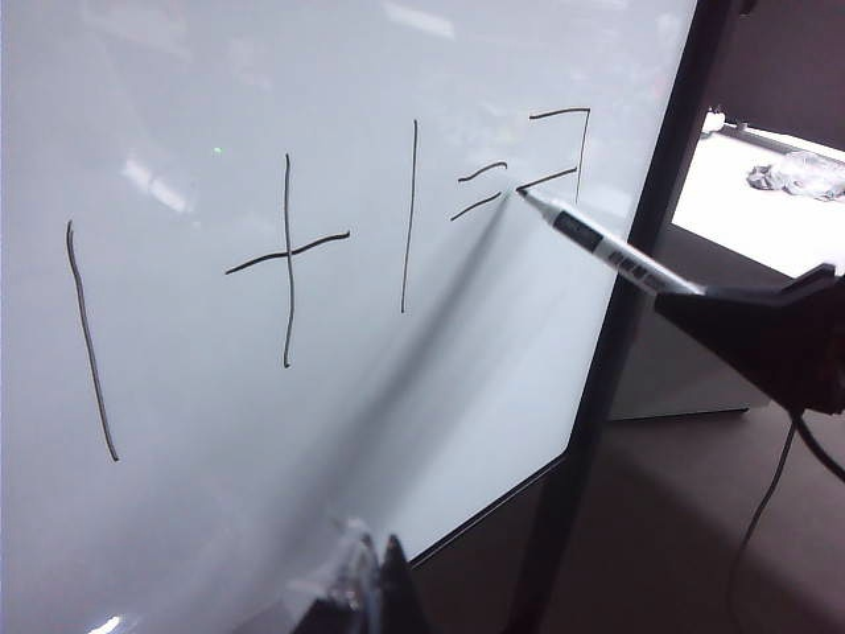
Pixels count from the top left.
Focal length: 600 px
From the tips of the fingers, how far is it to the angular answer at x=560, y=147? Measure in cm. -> approximately 33.0 cm
